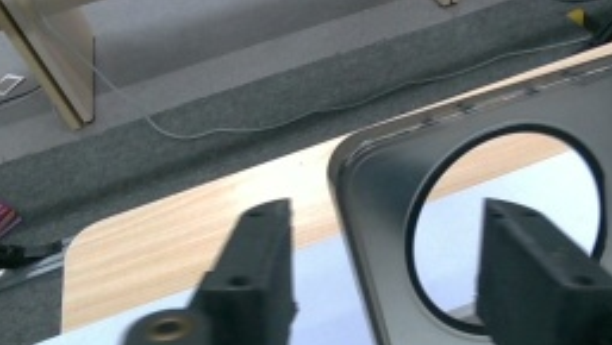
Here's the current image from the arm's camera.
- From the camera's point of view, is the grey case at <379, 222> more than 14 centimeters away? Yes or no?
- no
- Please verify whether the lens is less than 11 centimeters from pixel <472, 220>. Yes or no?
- no
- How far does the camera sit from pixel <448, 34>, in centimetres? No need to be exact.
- The camera is 158 centimeters from pixel <448, 34>.
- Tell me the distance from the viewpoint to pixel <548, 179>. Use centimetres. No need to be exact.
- 27 centimeters.
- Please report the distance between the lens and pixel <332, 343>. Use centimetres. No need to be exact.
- It's roughly 23 centimeters from the lens.
